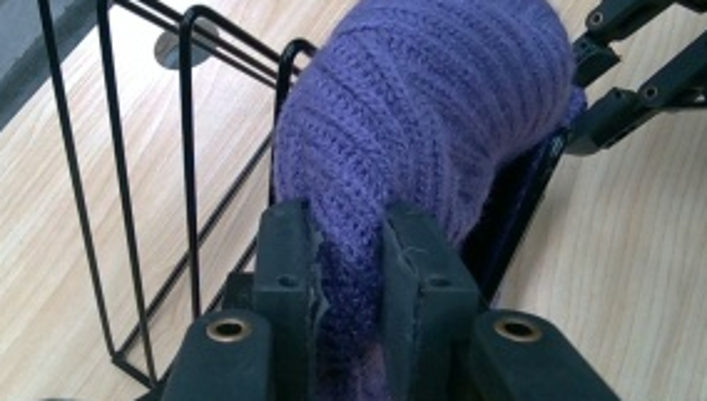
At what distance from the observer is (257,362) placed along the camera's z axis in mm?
63

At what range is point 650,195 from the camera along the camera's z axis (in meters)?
0.298

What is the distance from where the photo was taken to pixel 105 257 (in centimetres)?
30.1

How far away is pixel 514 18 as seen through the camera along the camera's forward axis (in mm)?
147

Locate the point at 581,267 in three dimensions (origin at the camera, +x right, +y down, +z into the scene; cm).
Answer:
(11.1, 3.4, 28.2)

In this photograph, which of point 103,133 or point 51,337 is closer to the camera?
point 51,337

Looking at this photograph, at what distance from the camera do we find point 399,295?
8.6 centimetres

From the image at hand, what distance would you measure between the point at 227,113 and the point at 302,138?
24.5 centimetres

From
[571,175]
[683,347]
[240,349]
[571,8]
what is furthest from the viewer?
[571,8]

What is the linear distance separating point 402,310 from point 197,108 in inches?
11.76

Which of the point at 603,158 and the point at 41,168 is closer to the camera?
the point at 603,158

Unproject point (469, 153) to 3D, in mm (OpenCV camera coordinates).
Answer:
(28, -12, 138)

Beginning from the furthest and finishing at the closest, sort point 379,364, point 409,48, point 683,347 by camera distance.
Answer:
1. point 683,347
2. point 409,48
3. point 379,364

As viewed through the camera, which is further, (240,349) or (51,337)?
(51,337)

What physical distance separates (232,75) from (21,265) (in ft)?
0.595

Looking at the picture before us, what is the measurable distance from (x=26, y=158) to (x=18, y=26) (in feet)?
3.865

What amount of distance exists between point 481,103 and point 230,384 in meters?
0.099

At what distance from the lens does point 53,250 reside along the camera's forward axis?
0.306 meters

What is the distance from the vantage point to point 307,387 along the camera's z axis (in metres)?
0.078

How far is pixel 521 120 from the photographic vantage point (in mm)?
157

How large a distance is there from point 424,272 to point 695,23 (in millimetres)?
348

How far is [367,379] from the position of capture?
0.096 metres

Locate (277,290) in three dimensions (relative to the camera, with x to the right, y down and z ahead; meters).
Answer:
(-0.011, 0.013, 0.075)
